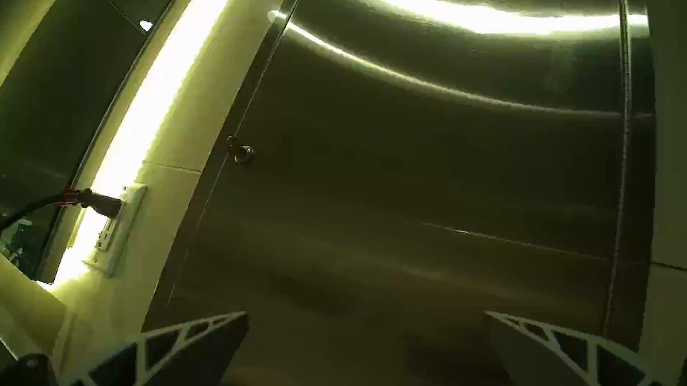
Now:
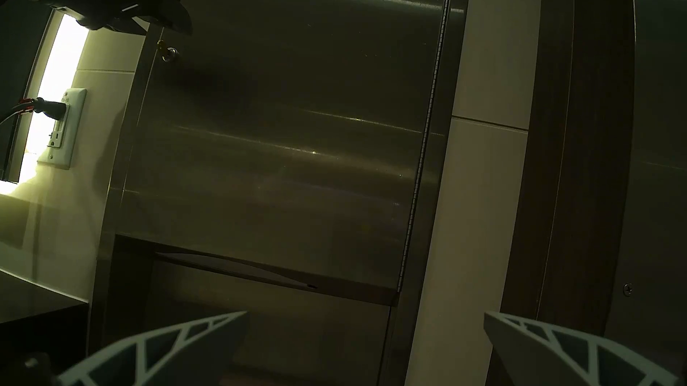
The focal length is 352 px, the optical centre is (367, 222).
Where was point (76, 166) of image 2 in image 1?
[121, 272]
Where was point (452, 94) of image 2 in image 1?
[647, 232]
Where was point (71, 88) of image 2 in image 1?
[132, 183]
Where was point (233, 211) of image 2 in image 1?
[291, 382]
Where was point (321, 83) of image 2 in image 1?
[438, 206]
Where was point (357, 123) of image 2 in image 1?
[492, 271]
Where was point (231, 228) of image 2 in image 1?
out of view
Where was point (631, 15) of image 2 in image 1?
out of view
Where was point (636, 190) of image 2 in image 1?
out of view
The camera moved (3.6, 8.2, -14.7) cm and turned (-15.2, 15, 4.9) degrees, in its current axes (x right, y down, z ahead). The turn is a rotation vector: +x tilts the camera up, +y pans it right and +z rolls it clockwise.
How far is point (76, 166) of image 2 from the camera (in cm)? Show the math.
Same point in image 1: (121, 272)
Lens distortion: too large to triangulate
Estimated depth ≈ 45.6 cm
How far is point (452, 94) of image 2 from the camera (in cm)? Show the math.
Same point in image 1: (647, 232)
Lens distortion: too large to triangulate
Estimated depth ≈ 43.2 cm
